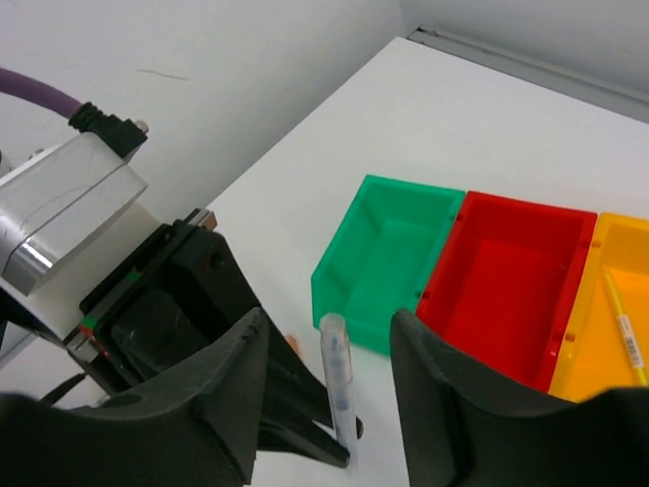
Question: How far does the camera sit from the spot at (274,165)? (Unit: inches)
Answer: 28 in, roughly.

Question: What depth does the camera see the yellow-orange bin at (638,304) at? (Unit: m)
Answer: 0.39 m.

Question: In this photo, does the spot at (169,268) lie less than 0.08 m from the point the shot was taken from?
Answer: No

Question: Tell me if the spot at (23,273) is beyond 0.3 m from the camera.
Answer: No

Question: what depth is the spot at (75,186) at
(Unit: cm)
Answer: Around 12 cm.

